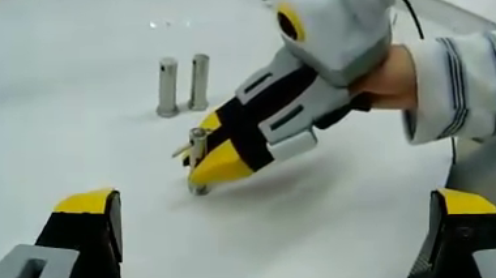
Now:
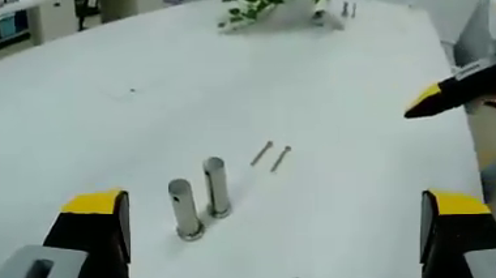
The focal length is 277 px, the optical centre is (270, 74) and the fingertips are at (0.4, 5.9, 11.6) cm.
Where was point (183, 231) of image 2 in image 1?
[161, 109]
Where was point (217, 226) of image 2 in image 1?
[190, 114]
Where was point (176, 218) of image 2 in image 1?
[159, 97]
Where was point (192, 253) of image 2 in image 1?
[163, 127]
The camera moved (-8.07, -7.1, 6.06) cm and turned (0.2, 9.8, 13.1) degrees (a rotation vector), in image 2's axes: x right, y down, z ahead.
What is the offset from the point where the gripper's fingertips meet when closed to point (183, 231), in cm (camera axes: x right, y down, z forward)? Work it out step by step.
Same point in image 1: (161, 109)
Lens distortion: too large to triangulate
Estimated depth ≈ 21.3 cm
Right of the camera ≈ -7.9 cm
Down from the camera ≈ 14.3 cm
Offset = (right, down, depth) - fingertips = (-7.9, 14.3, 21.3) - (0.4, 5.9, 11.6) = (-8.3, 8.4, 9.7) cm
Would closing now pinch that exact spot? no
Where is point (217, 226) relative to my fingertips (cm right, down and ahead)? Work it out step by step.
Same point in image 1: (190, 114)
Lens distortion: too large to triangulate
Estimated depth ≈ 23.3 cm
Right of the camera ≈ -5.1 cm
Down from the camera ≈ 14.6 cm
Offset = (right, down, depth) - fingertips = (-5.1, 14.6, 23.3) - (0.4, 5.9, 11.6) = (-5.5, 8.7, 11.7) cm
Would closing now pinch that exact spot? no
